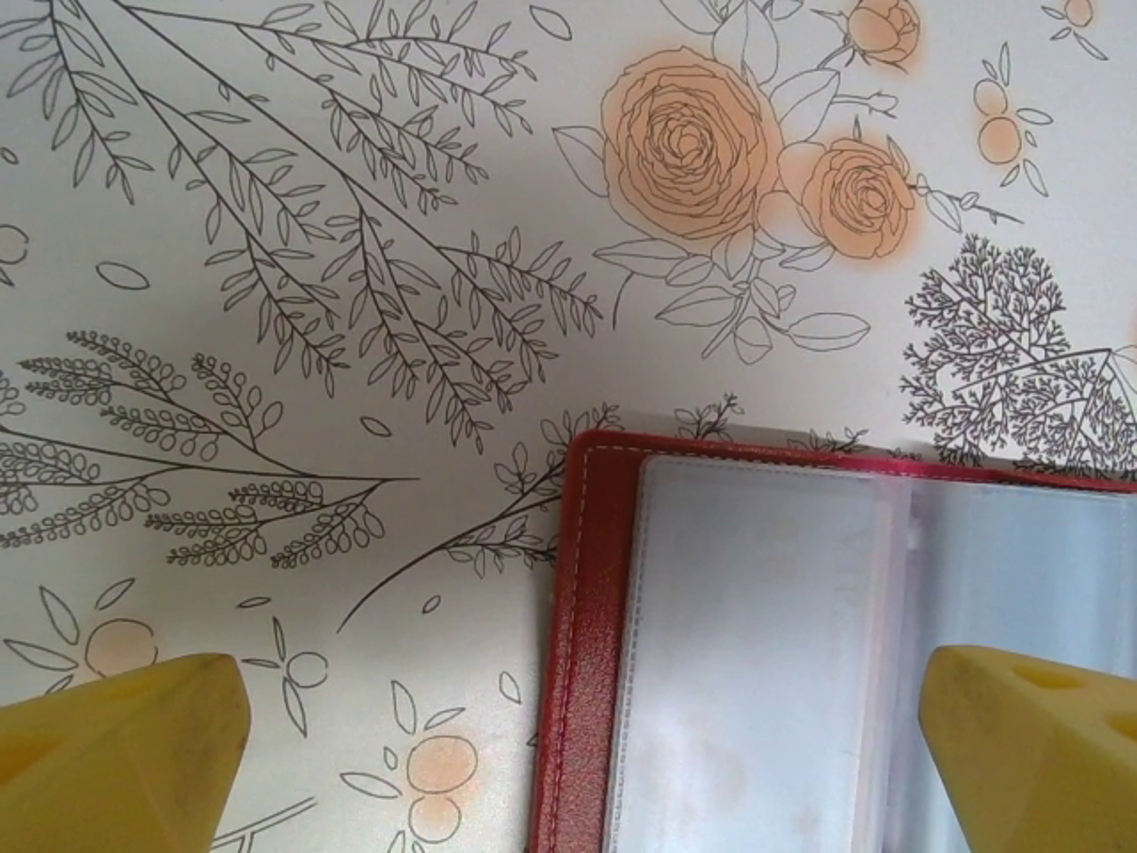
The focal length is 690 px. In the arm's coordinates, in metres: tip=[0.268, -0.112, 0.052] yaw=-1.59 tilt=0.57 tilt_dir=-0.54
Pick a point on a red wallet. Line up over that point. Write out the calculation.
Red wallet: pixel (606, 461)
Where the gripper would land: (524, 616)
Error right in the picture ~ 0.014 m
Error up in the picture ~ 0.029 m
Picture right, in the arm's axes = (cos(yaw), sin(yaw)) = (cos(-1.59), sin(-1.59)) = (-0.019, -1.000)
Picture up, in the arm's axes = (-sin(yaw), cos(yaw)) = (1.000, -0.019)
Move = error right * picture right + error up * picture up = 0.014 * (-0.019, -1.000) + 0.029 * (1.000, -0.019) = (0.029, -0.015) m
Target = tip + move = (0.268, -0.112) + (0.029, -0.015) = (0.297, -0.127) m
Length of the move = sqrt(0.029**2 + (-0.015)**2) = 0.033 m
Already lined up (within 0.02 m)? 0.033 >= 0.02, so no
